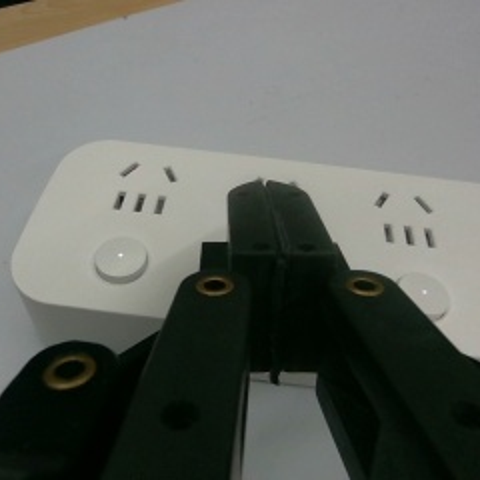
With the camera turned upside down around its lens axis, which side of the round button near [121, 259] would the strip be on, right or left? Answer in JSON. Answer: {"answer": "left"}
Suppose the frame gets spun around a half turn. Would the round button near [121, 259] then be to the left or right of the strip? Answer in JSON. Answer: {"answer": "right"}
